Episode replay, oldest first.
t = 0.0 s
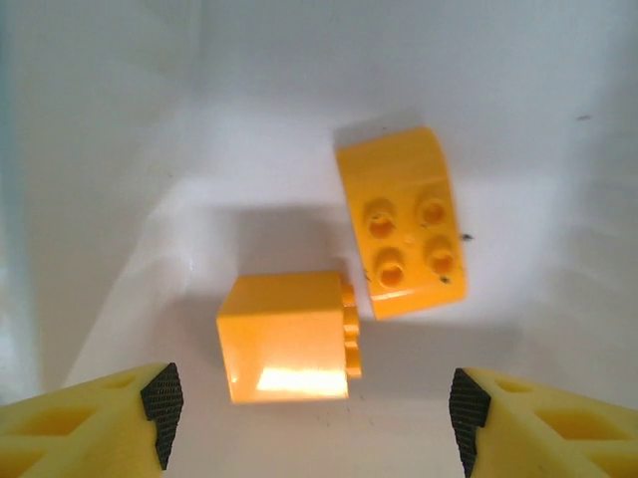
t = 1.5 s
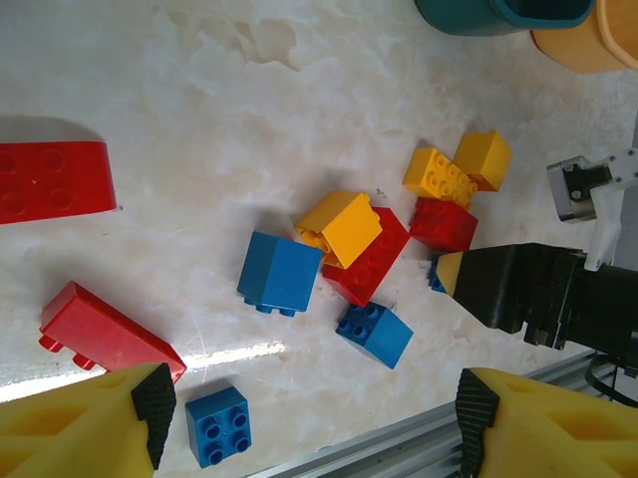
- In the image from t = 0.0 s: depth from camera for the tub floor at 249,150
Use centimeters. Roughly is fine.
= 13
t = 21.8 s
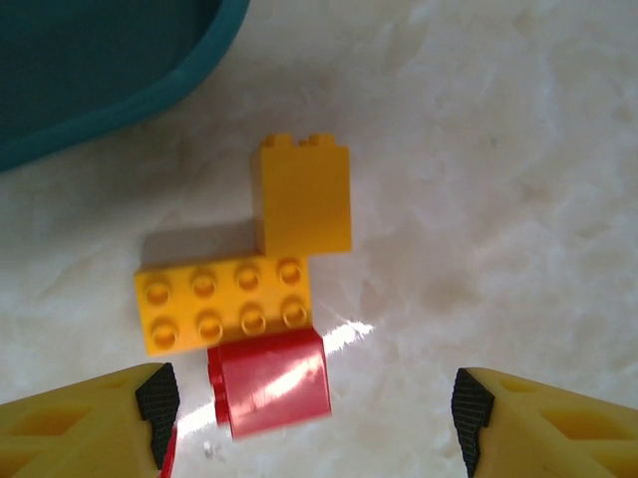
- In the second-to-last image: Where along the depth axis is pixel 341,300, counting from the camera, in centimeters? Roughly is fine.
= 29
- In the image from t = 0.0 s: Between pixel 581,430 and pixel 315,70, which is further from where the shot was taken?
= pixel 315,70
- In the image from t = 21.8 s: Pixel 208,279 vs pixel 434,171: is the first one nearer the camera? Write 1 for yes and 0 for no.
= 1
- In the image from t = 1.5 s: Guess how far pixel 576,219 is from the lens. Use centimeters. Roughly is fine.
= 26
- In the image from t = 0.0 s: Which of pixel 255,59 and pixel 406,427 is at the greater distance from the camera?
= pixel 406,427
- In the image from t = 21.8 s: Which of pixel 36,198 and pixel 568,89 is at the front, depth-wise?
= pixel 36,198
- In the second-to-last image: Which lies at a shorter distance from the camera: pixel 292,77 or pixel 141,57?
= pixel 141,57
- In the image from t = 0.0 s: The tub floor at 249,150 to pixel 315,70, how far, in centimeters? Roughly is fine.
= 3
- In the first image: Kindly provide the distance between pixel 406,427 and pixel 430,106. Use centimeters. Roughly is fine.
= 13
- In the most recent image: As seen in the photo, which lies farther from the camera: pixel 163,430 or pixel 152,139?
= pixel 152,139
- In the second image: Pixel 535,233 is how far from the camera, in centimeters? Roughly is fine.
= 43
